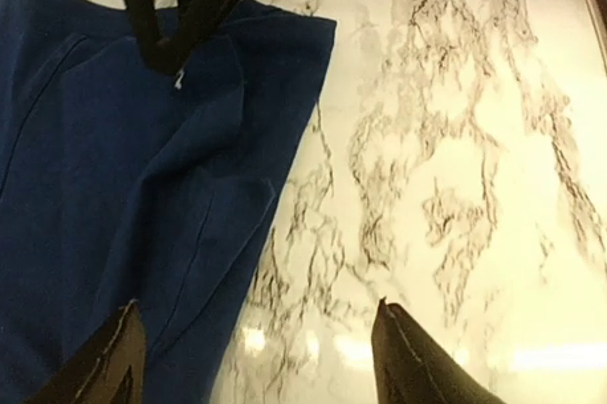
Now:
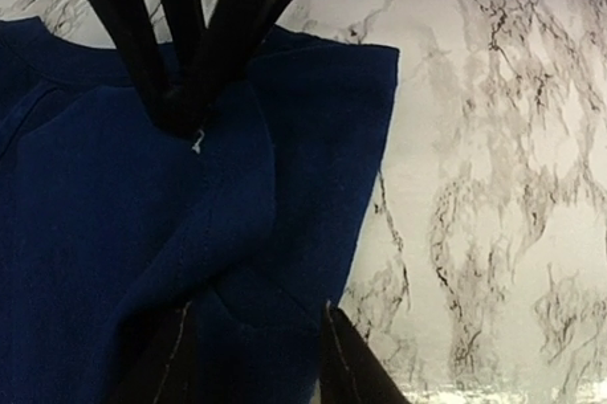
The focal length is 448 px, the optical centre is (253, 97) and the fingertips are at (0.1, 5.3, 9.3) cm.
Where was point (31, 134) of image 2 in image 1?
[69, 71]
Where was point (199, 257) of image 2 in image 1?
[194, 151]
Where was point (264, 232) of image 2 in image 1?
[234, 133]
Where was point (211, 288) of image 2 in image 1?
[200, 166]
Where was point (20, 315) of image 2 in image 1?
[66, 197]
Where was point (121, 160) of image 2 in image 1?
[141, 89]
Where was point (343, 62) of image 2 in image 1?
[296, 28]
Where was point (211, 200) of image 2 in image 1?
[203, 115]
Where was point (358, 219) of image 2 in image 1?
[299, 132]
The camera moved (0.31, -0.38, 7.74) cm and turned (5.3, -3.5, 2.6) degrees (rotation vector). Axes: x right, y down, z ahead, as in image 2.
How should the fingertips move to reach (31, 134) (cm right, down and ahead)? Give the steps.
In image 1: (69, 71)
Lens distortion: too large to triangulate
Estimated depth ≈ 17.4 cm
Right of the camera ≈ -9.5 cm
Down from the camera ≈ 1.6 cm
Offset = (right, down, depth) − fingertips = (-9.5, 1.6, 17.4) − (0.1, 5.3, 9.3) = (-9.6, -3.7, 8.1) cm
Between the fingers? no
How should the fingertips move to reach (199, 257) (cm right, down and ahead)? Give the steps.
In image 1: (194, 151)
Lens distortion: too large to triangulate
Estimated depth ≈ 13.0 cm
Right of the camera ≈ -1.7 cm
Down from the camera ≈ 4.9 cm
Offset = (right, down, depth) − fingertips = (-1.7, 4.9, 13.0) − (0.1, 5.3, 9.3) = (-1.8, -0.4, 3.7) cm
Between the fingers? no
